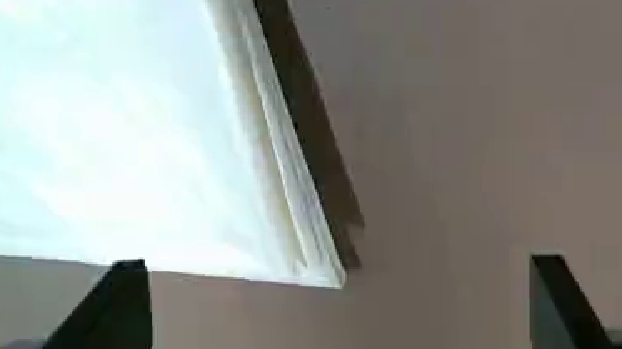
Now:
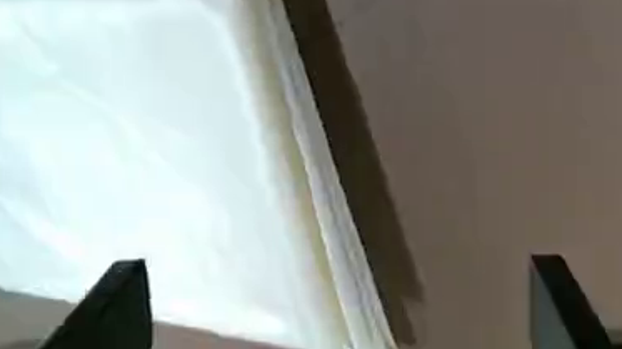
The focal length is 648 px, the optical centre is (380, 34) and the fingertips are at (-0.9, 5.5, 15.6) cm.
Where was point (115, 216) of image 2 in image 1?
[108, 172]
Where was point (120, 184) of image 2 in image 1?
[112, 143]
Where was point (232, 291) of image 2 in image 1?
[208, 231]
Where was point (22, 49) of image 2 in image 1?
[29, 26]
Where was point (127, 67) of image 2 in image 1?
[117, 36]
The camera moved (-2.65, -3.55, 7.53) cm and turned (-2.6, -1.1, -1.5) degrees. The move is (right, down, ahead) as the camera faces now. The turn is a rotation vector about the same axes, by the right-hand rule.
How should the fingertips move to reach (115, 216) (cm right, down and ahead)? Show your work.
Same point in image 1: (108, 172)
Lens distortion: small
Corrected for the turn = (108, 172) rotated by (2.6, 1.1, 1.5) degrees = (122, 134)
Parallax in y = 134 − 216 = -82 px
Pixels from centre = 134 − 34 = 100 px
Depth = (focal length × move down − pixels from centre × move ahead) / parallax = (648 × (-3.55) − 100 × 7.53) / (-82) = (-2300.4 − 753) / (-82) = -3053.4 / (-82) = 37.2 cm
Right of the camera = (x − centre x) × depth / focal length = (115 − 380) × 37.2 / 648 = -15.2 cm
Down from the camera = (y − centre y) × depth / focal length = (216 − 34) × 37.2 / 648 = 10.4 cm
From the fingertips = (right, down, depth) − fingertips = (-15.2, 10.4, 37.2) − (-0.9, 5.5, 15.6) = (-14.3, 4.9, 21.6) cm
Would closing now pinch that exact spot? no
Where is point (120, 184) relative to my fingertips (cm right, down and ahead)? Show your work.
Same point in image 1: (112, 143)
Lens distortion: small
Corrected for the turn = (112, 143) rotated by (2.6, 1.1, 1.5) degrees = (126, 105)
Parallax in y = 105 − 184 = -79 px
Pixels from centre = 105 − 34 = 71 px
Depth = (focal length × move down − pixels from centre × move ahead) / parallax = (648 × (-3.55) − 71 × 7.53) / (-79) = (-2300.4 − 534.63) / (-79) = -2835.03 / (-79) = 35.9 cm
Right of the camera = (x − centre x) × depth / focal length = (120 − 380) × 35.9 / 648 = -14.4 cm
Down from the camera = (y − centre y) × depth / focal length = (184 − 34) × 35.9 / 648 = 8.3 cm
From the fingertips = (right, down, depth) − fingertips = (-14.4, 8.3, 35.9) − (-0.9, 5.5, 15.6) = (-13.5, 2.8, 20.3) cm
Would closing now pinch that exact spot? no
